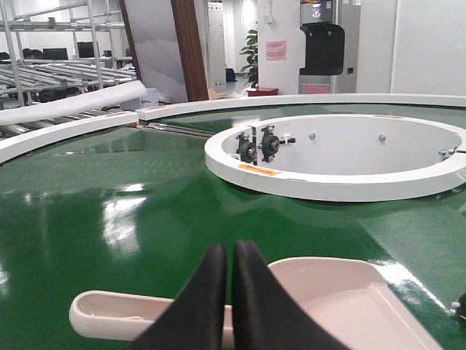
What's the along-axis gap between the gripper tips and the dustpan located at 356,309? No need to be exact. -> 0.19 metres from the fingertips.
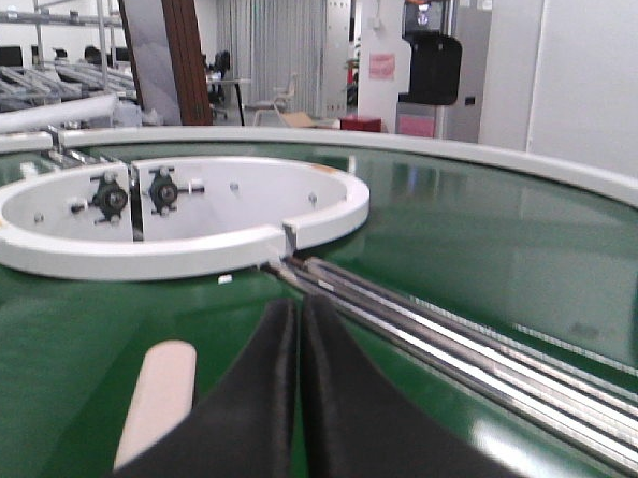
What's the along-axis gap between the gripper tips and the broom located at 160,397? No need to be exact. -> 0.17 metres from the fingertips.
